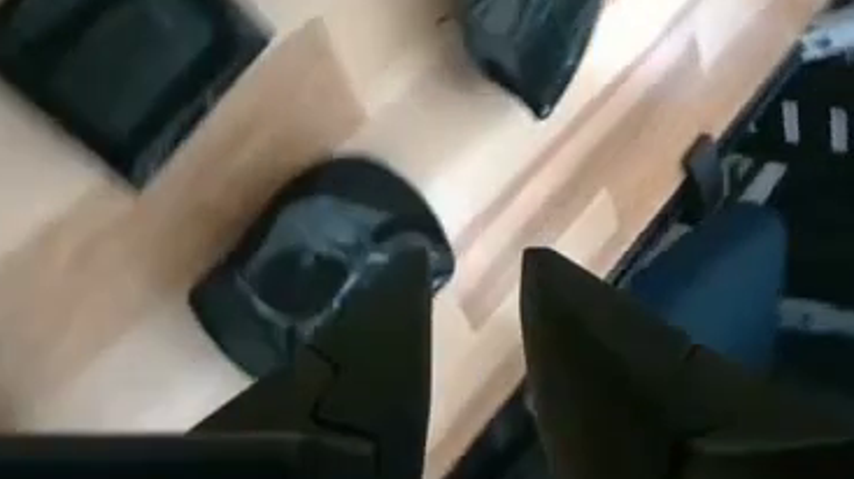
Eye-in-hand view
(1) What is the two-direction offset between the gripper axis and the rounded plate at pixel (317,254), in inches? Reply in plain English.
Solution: Aligning the claw with the rounded plate at pixel (317,254) in the gripper frame takes 1.6 in left and 2.4 in down.
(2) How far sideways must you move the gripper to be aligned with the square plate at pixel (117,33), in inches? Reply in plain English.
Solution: The off-center distance of the square plate at pixel (117,33) from the gripper centerline is 3.6 in left.
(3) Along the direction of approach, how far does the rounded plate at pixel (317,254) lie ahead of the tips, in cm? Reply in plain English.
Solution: The axial distance from the jaws to the rounded plate at pixel (317,254) is 12.7 cm.
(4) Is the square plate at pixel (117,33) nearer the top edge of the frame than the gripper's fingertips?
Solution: Yes.
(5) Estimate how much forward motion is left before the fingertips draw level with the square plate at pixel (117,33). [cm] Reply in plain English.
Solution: Measured along the approach axis, the fingertips are short of the square plate at pixel (117,33) by 10.7 cm.
